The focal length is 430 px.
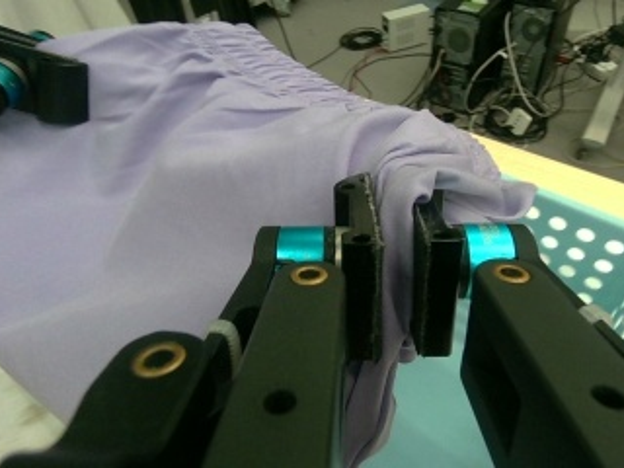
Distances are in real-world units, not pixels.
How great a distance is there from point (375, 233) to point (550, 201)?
0.582 feet

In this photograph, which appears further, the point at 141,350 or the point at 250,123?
the point at 250,123

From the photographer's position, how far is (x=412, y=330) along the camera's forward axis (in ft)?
0.31

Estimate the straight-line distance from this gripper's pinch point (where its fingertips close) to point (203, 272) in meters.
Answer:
0.06

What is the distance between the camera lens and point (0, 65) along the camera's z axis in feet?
0.48

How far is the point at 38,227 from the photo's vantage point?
167mm

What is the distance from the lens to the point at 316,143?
0.392 feet

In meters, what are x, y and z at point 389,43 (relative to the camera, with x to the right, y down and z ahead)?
(0.330, -0.808, 1.773)

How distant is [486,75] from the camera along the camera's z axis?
1417mm

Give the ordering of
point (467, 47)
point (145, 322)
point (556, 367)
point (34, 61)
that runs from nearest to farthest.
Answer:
point (556, 367), point (145, 322), point (34, 61), point (467, 47)

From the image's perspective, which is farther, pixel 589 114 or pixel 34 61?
pixel 589 114

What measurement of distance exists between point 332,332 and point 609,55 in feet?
6.75

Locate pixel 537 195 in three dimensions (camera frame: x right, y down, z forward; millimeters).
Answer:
(123, -21, 220)

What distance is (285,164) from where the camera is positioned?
0.12 m

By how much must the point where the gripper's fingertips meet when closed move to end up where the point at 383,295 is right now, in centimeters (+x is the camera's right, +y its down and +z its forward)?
(-0.3, 0.7, -1.6)

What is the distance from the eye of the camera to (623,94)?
1352 mm

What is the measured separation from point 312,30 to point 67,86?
7.259 ft

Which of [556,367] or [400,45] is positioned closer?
[556,367]

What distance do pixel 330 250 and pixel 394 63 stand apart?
6.317ft

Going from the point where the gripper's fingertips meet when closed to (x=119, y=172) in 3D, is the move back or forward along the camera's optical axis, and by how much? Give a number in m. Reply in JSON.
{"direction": "forward", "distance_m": 0.058}

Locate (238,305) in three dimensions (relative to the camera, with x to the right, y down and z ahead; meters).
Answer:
(-0.012, 0.012, 0.074)

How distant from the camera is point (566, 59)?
1.60 m

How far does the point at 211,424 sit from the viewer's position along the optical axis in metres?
0.06

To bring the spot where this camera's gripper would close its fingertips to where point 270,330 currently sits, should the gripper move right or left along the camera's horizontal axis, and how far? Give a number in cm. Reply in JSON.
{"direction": "left", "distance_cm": 2.5}

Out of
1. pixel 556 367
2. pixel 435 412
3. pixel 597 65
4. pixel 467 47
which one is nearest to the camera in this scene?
pixel 556 367

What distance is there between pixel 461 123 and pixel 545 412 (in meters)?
1.57

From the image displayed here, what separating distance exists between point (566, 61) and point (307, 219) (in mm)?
1933
